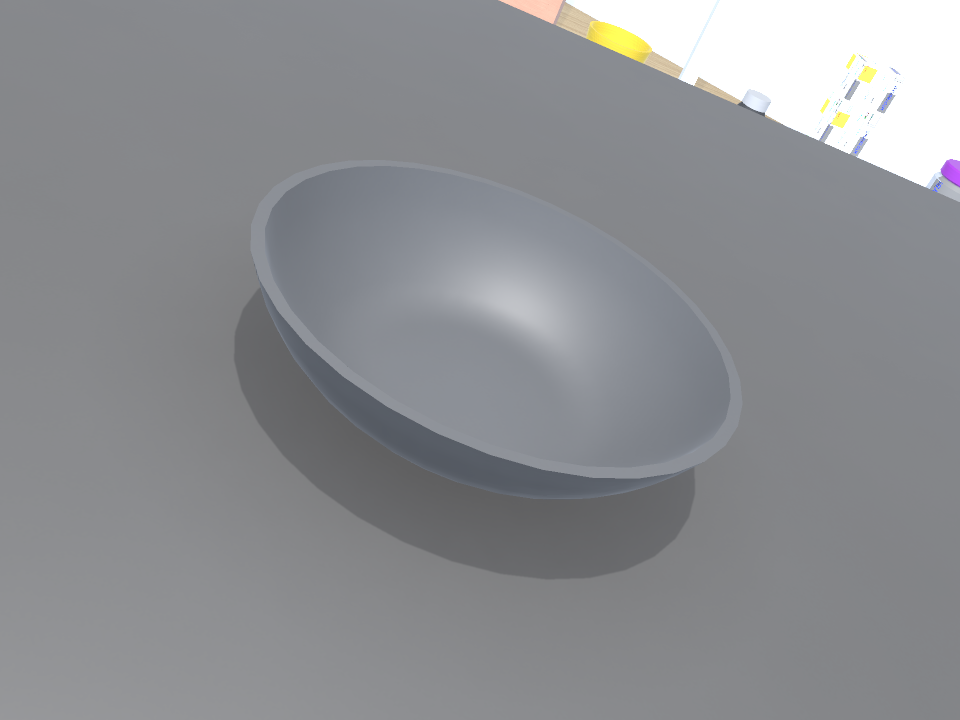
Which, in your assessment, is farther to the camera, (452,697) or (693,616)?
(693,616)

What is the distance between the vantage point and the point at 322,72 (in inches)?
15.20

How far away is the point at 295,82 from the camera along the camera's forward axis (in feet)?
1.212

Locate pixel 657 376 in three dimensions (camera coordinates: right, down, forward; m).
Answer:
(0.045, 0.004, 0.260)

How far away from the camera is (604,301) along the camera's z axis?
278mm

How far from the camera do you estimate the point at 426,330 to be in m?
0.263

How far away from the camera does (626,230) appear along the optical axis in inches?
14.60

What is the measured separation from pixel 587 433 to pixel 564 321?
0.129ft

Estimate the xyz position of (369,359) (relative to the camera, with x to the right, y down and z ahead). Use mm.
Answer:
(-26, 0, 244)

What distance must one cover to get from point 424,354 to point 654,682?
9.6cm

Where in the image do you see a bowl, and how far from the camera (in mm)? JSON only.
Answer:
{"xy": [490, 331], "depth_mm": 274}

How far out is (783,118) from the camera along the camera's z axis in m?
3.485

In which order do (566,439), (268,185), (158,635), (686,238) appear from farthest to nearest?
(686,238), (268,185), (566,439), (158,635)

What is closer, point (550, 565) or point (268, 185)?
point (550, 565)

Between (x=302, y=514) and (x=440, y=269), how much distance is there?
0.316 ft

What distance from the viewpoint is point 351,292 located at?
0.845 feet

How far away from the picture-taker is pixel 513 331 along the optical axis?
0.909ft

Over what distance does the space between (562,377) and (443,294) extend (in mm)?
39
